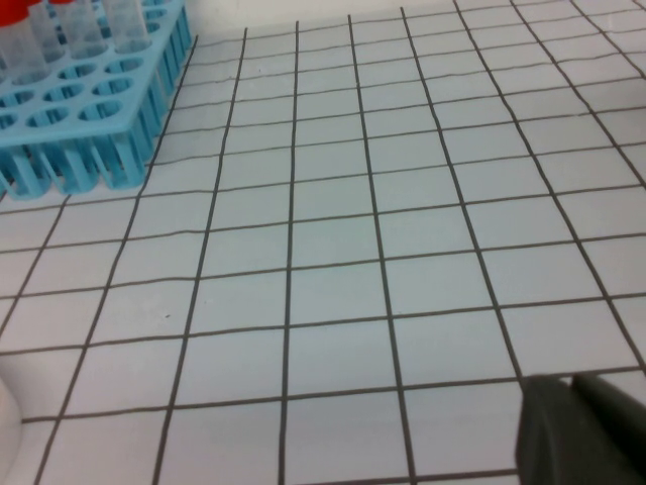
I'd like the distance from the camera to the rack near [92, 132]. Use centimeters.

About 33.9 centimeters from the camera.

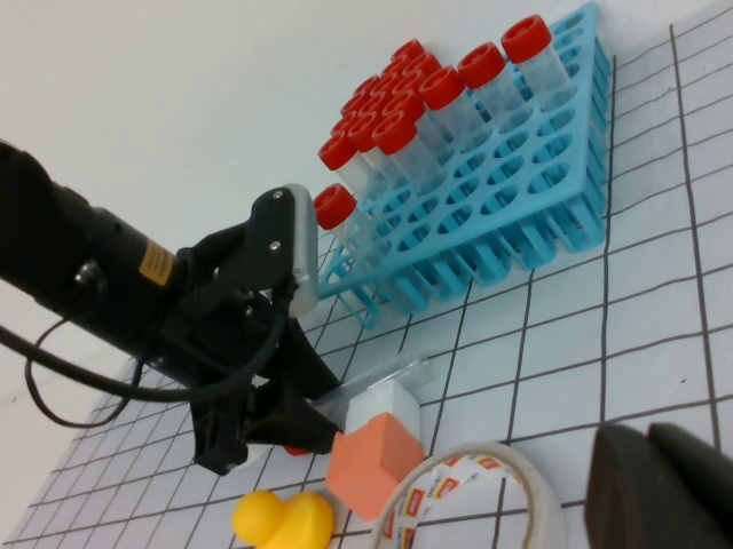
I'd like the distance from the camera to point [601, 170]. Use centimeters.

About 43.6 centimeters from the camera.

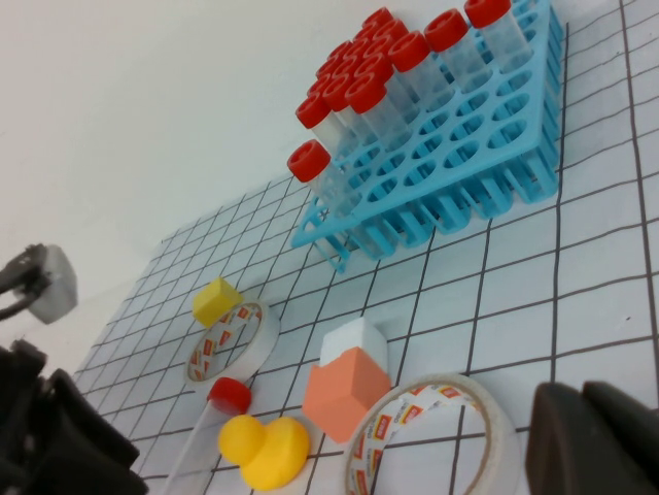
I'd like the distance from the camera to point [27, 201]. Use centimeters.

About 95.5 centimeters from the camera.

